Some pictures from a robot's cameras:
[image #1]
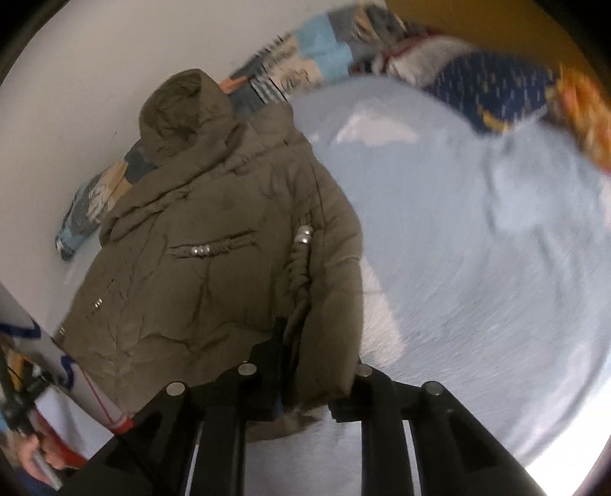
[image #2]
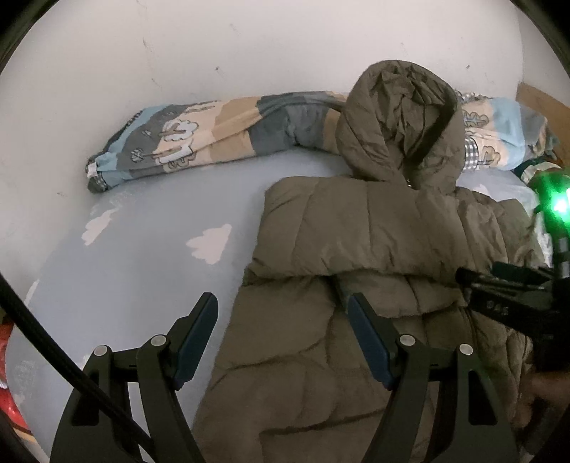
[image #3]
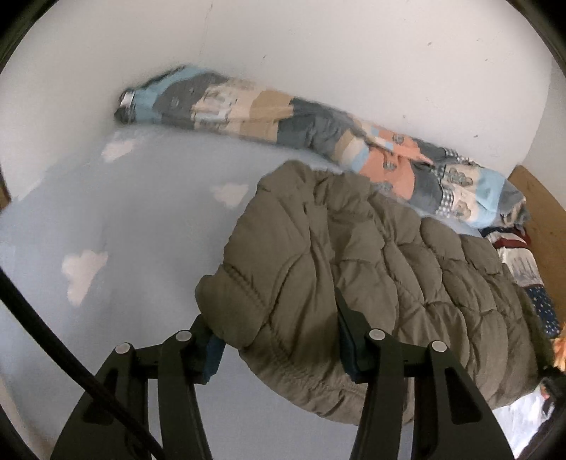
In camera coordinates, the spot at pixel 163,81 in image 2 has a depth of seventy-four centimetres.
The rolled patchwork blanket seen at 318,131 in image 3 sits fifty-nine centimetres from the camera.
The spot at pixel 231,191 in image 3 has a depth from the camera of forty-two centimetres.
